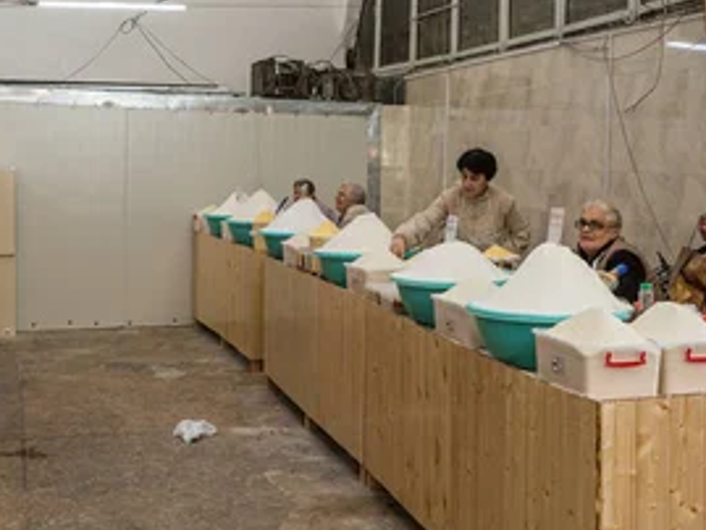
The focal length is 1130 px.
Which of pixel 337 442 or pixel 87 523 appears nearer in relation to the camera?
pixel 87 523

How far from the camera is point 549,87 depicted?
8919 millimetres

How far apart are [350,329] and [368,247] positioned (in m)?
0.62

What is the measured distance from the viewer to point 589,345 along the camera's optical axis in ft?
10.2

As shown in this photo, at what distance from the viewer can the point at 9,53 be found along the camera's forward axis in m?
13.5

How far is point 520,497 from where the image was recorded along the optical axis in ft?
11.7

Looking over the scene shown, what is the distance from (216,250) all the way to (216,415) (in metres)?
3.08

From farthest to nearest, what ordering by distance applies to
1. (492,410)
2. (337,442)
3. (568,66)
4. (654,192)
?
(568,66)
(654,192)
(337,442)
(492,410)

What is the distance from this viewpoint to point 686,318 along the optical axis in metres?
3.24

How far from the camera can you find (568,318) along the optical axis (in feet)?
11.5

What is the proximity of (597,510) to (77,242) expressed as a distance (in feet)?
30.0

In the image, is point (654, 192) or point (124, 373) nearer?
point (654, 192)

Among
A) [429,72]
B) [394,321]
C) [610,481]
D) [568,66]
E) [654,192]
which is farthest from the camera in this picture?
[429,72]

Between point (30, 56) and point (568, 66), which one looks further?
point (30, 56)

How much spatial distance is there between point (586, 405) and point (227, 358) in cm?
679

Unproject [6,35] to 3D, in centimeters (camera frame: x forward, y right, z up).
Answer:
(1346, -386, 258)

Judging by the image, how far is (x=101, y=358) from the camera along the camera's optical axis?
32.0ft

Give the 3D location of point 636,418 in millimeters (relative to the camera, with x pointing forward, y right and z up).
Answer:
(3065, 786, -427)

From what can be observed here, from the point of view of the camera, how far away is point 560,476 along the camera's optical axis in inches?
128

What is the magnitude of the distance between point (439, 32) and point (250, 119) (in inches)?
85.4

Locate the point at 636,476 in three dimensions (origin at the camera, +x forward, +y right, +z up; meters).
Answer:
(3.07, 0.79, -0.59)

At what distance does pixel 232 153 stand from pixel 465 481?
322 inches

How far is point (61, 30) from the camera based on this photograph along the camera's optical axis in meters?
13.6
